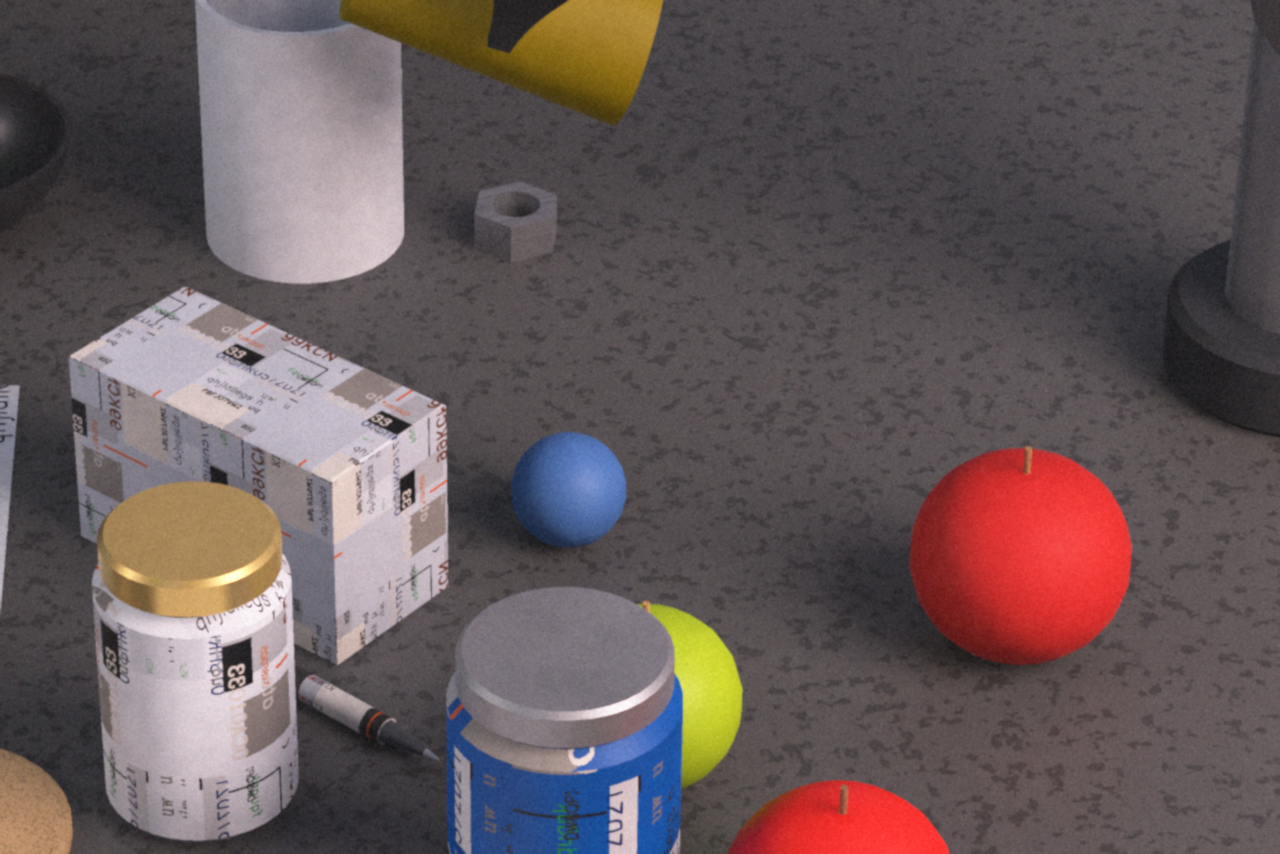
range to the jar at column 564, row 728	1.4 meters.
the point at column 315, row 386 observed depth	1.6 meters.
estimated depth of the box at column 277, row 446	1.5 meters.
